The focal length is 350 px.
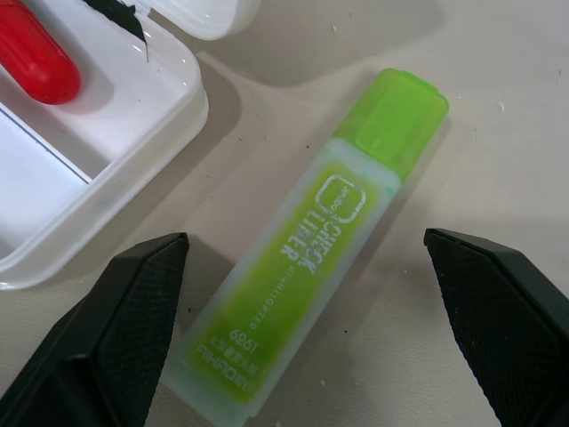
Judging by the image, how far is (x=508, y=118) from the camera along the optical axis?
0.121 m

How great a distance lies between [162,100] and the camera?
0.109 m

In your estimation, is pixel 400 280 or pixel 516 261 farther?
pixel 400 280

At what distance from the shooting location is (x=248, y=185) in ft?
0.355

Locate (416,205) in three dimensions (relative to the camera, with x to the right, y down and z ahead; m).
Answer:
(0.043, -0.002, 0.109)

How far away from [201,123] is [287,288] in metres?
0.061

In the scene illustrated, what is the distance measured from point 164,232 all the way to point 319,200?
0.046m

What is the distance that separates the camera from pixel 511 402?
0.066 metres

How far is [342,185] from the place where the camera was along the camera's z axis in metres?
0.095

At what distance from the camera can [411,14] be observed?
134 mm

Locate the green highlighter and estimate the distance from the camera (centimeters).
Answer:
[316, 241], 8.9 centimeters

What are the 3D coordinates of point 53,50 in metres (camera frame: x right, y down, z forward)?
(-0.067, -0.048, 0.103)

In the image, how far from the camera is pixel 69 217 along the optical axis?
0.090 metres

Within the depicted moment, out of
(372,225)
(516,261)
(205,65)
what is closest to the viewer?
(516,261)

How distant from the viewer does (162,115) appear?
0.105 meters

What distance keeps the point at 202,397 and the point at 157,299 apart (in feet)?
0.078

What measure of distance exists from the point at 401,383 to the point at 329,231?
4.5 centimetres

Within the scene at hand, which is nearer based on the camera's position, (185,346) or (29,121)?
(185,346)
